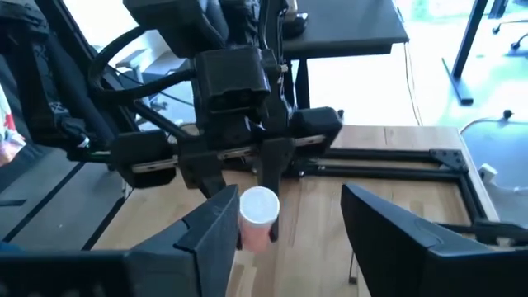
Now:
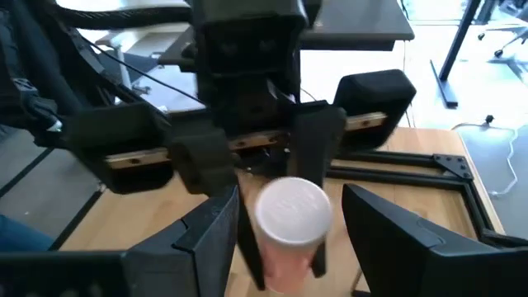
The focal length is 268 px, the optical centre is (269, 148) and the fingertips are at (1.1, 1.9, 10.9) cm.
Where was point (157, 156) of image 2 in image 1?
[167, 164]
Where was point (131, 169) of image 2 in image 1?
[148, 172]
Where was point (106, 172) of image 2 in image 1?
[131, 176]
